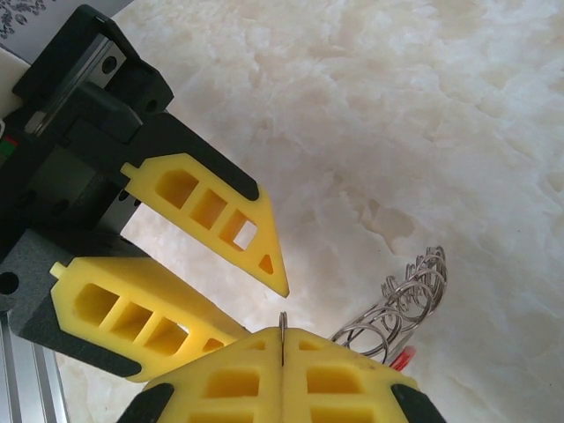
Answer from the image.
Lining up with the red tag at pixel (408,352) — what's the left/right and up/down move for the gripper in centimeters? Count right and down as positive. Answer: (8, 9)
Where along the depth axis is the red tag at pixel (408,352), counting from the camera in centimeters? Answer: 21
